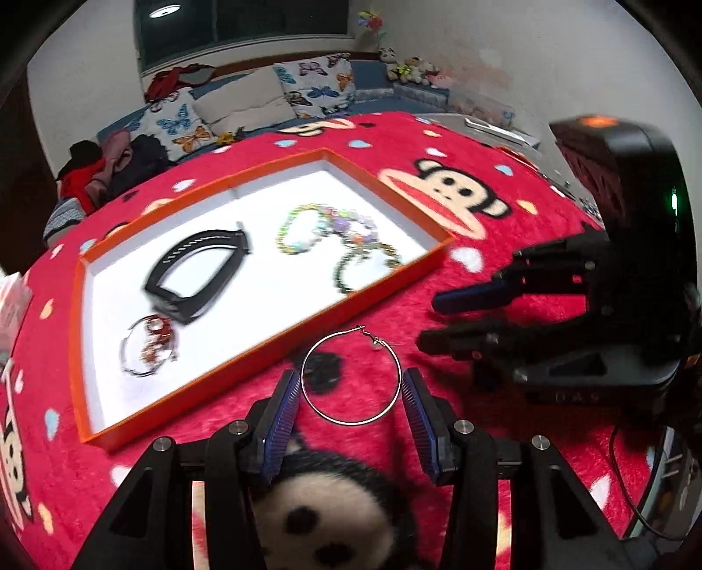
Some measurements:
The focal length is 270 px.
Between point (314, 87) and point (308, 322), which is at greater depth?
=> Point (314, 87) is farther.
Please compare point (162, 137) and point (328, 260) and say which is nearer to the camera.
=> Point (328, 260).
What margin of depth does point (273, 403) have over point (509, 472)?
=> Depth difference is 0.032 m.
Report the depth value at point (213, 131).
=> Its depth is about 1.205 m.
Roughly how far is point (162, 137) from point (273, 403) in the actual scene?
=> 1.689 m
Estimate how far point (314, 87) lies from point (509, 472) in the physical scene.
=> They're about 2.026 m apart.
